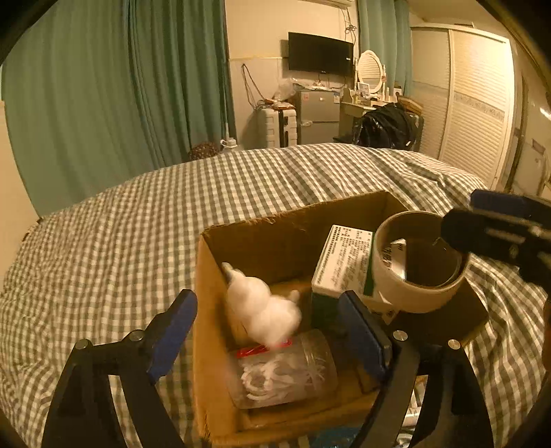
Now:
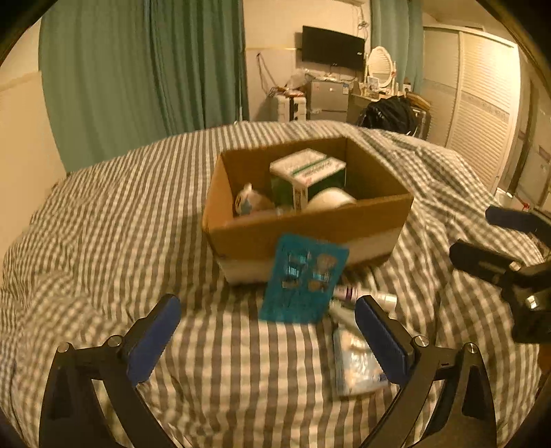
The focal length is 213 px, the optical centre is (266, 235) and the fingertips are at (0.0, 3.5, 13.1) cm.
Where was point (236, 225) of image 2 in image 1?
[244, 445]
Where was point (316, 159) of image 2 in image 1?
[349, 241]
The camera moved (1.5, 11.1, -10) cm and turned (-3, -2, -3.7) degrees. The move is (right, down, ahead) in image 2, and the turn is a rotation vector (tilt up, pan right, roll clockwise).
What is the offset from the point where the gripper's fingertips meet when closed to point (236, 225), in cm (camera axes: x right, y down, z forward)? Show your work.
Same point in image 1: (244, 445)
Lens distortion: too large to triangulate
Estimated depth ≈ 17.7 cm
Right of the camera = (x − centre x) × depth / focal length = (236 − 266) × 17.7 / 213 = -2.5 cm
Down from the camera = (y − centre y) × depth / focal length = (225 − 235) × 17.7 / 213 = -0.8 cm
From the fingertips = (right, down, depth) − fingertips = (-2.5, -0.8, 17.7) − (0.0, 3.5, 13.1) = (-2.5, -4.3, 4.6) cm
Is that point where the fingertips would close? no
